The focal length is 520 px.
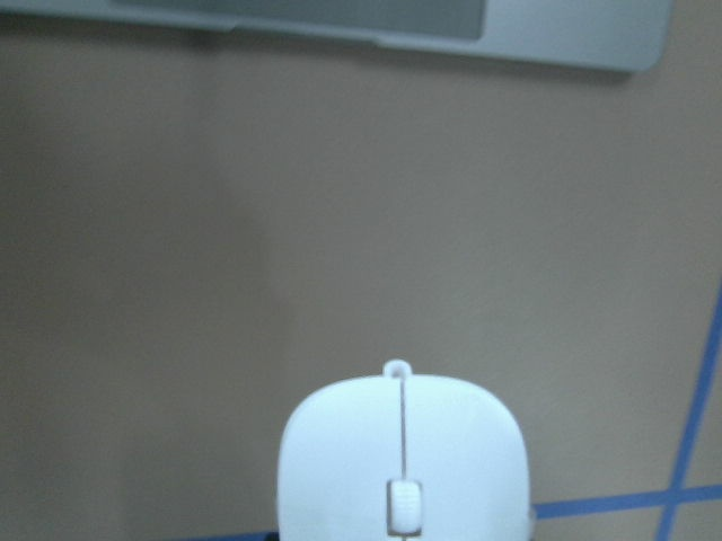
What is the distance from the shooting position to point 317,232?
0.724 ft

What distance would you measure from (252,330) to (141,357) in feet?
0.157

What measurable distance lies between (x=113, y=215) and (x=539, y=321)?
196 millimetres

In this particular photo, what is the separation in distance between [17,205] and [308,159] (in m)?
0.110

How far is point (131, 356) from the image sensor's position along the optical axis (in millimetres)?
224

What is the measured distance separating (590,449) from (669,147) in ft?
0.521

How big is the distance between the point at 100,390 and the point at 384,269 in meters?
0.133

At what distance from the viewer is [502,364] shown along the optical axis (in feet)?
0.841

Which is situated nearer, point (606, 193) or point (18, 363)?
point (18, 363)

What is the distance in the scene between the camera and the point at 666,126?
0.241 meters

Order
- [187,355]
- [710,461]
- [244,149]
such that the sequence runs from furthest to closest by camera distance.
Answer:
1. [710,461]
2. [187,355]
3. [244,149]

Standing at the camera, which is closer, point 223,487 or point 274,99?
point 274,99

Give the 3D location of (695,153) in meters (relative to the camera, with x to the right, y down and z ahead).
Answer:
(0.159, -0.057, 0.247)

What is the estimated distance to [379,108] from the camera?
0.698 feet

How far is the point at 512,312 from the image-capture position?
9.84 inches

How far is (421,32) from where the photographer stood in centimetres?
20.5

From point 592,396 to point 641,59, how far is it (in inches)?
6.43

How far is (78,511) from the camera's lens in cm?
23.7

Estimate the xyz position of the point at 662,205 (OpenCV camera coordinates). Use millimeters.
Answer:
(145, -32, 251)

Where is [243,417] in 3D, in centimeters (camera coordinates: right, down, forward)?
(-5.4, 6.6, 24.0)

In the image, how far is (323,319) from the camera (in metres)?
0.235

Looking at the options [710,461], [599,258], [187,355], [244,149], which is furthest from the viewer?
[710,461]

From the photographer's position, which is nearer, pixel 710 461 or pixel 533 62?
pixel 533 62
